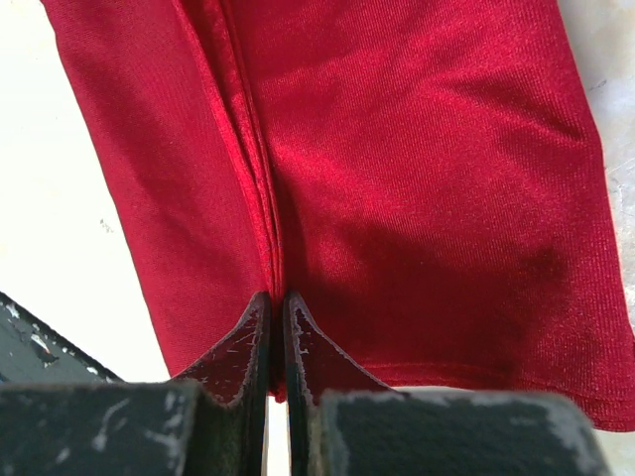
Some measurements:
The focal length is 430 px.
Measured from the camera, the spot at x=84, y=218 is 20 cm away.
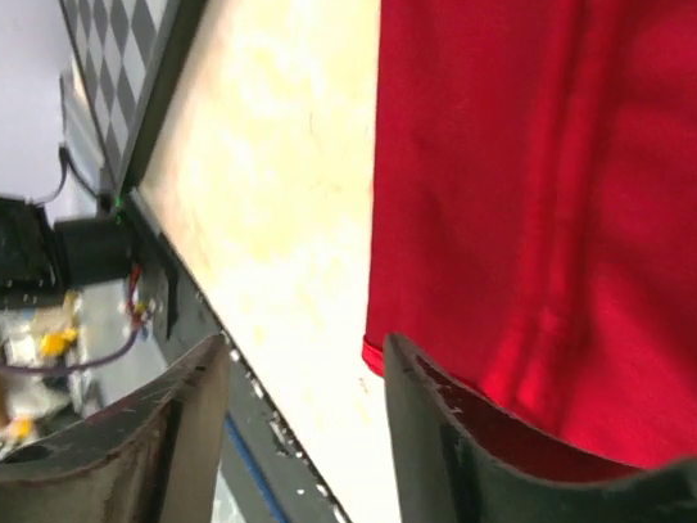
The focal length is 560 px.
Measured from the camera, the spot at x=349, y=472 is 27 cm away.
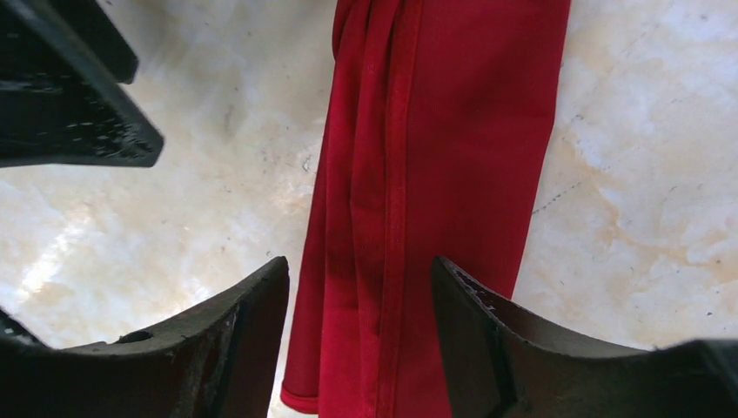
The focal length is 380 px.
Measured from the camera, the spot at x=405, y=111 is 14 cm away.
